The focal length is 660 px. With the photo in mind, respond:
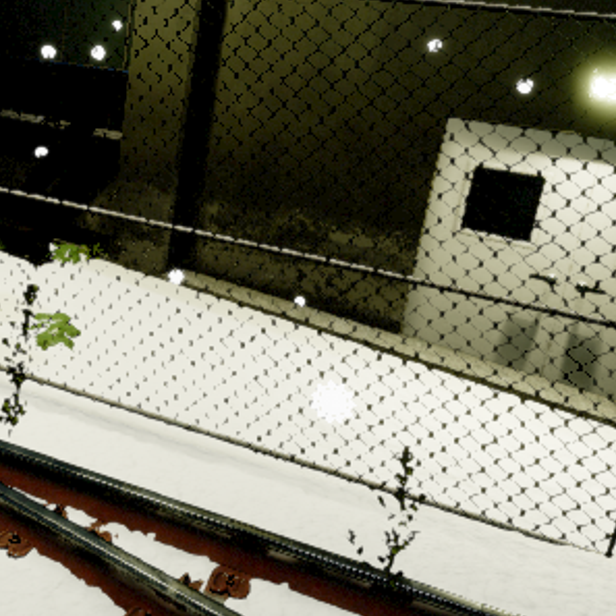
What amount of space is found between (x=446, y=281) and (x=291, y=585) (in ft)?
16.1

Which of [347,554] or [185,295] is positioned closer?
[347,554]

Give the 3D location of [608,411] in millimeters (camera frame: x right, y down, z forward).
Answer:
(2778, 946, 6870)

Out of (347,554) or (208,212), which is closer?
(347,554)

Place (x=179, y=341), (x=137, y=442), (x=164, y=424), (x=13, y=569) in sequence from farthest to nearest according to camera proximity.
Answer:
1. (x=179, y=341)
2. (x=164, y=424)
3. (x=137, y=442)
4. (x=13, y=569)

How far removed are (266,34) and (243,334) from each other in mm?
3656

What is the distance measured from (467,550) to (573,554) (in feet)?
2.27

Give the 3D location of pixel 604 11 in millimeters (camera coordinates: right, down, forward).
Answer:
(2710, -2790, 6421)

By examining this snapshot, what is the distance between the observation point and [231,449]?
4.79 m

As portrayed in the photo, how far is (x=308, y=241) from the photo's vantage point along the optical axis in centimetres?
810

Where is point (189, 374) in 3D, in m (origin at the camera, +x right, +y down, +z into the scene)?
(-1.08, 0.57, 5.85)

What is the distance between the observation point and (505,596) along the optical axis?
11.8 feet

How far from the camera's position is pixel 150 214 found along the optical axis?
330 inches

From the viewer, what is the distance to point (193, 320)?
7.25m

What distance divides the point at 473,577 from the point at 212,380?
111 inches

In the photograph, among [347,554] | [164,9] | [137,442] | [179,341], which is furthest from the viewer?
[164,9]

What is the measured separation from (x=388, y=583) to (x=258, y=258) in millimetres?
5648

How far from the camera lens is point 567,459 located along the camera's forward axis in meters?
5.81

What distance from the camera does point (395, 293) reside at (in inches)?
307

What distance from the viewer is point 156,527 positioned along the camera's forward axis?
339cm

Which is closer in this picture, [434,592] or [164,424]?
[434,592]

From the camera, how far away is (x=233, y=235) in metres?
8.50

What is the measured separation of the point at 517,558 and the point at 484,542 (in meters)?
0.19
